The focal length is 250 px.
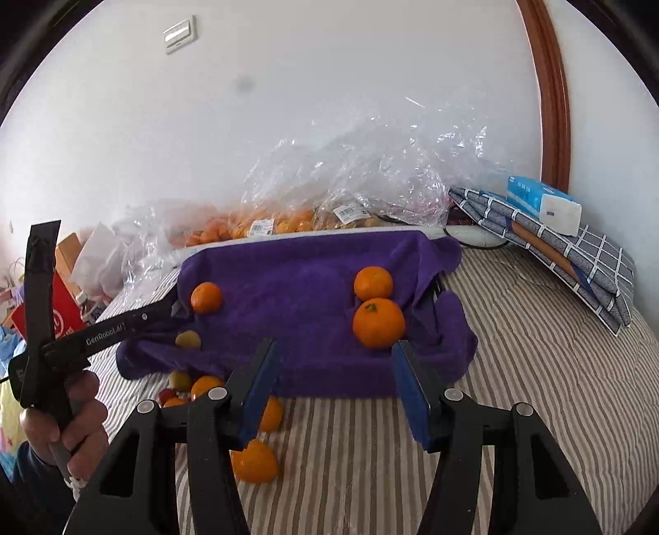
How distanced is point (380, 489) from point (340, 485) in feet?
0.086

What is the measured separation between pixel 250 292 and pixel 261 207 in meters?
0.217

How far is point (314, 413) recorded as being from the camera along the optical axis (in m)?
0.175

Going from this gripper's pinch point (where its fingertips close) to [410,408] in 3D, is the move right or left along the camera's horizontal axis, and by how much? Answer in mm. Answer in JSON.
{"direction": "right", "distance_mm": 27}

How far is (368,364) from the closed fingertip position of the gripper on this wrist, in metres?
0.046

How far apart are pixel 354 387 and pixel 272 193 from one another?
15.45 inches

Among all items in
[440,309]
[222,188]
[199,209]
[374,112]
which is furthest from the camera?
[222,188]

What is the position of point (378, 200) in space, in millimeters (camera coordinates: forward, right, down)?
(355, 64, -116)

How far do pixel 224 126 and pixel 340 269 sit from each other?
39.6cm

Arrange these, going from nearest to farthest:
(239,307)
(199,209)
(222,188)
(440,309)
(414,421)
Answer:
(414,421) → (440,309) → (239,307) → (199,209) → (222,188)

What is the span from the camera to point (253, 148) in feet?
1.446

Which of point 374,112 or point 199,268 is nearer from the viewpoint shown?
point 199,268

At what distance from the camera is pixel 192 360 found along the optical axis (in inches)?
7.59

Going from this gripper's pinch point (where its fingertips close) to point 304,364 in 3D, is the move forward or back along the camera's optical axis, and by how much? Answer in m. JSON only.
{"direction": "forward", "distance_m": 0.043}

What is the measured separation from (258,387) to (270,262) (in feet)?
0.919

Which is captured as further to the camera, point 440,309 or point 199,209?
point 199,209

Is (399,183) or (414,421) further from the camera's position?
(399,183)

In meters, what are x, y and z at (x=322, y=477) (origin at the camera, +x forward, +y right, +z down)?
(0.131, -0.008, 0.131)

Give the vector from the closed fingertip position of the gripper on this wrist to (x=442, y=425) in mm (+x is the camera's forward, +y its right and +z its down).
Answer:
(-64, 33, 9)

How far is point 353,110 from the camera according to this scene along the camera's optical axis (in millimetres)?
395

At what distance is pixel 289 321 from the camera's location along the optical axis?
256mm

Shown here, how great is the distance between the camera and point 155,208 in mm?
335

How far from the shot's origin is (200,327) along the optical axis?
10.35 inches

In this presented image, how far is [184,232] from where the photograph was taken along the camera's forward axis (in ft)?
1.338

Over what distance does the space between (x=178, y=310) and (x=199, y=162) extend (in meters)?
0.358

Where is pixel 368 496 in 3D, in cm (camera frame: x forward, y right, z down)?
(11.5, 2.1, 13.6)

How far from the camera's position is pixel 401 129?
1.090 feet
